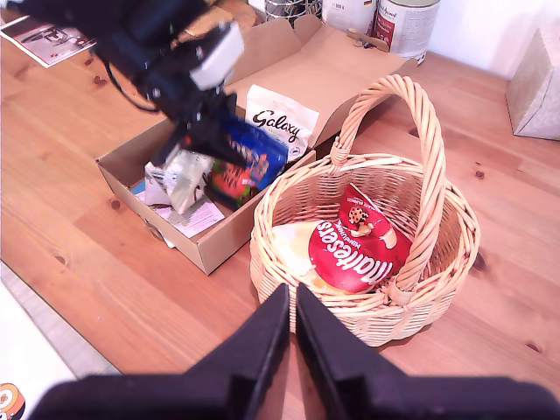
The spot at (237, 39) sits 370 millimeters from the camera.
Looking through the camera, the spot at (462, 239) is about 375 millimeters away.
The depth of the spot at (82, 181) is 575 millimeters.
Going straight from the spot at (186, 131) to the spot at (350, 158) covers 177 millimeters.
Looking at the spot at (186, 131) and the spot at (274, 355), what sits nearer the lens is the spot at (274, 355).
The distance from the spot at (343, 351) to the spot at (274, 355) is 16 millimeters.
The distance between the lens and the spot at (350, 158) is 428 millimeters.
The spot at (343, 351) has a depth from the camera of 87 millimeters.
